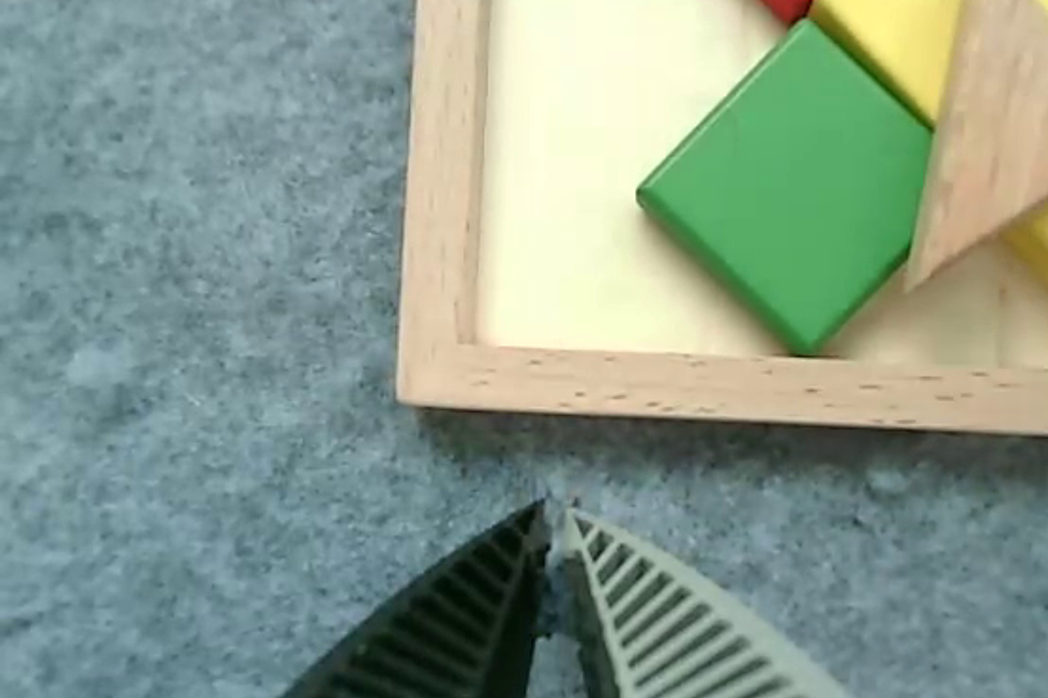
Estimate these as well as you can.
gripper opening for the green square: 35 millimeters
